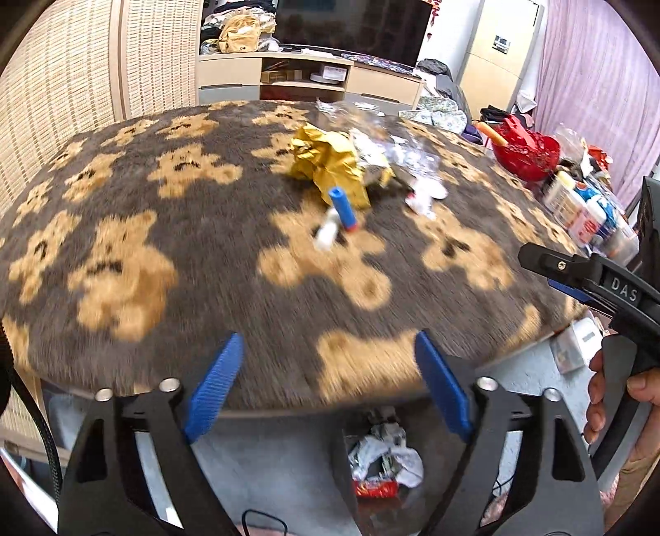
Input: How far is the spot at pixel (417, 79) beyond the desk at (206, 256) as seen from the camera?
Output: Depth difference is 104.4cm.
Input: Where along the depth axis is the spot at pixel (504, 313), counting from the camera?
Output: 19.1cm.
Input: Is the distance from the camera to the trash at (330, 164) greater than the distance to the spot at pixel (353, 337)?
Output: yes
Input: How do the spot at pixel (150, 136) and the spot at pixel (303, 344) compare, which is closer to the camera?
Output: Should be the spot at pixel (303, 344).
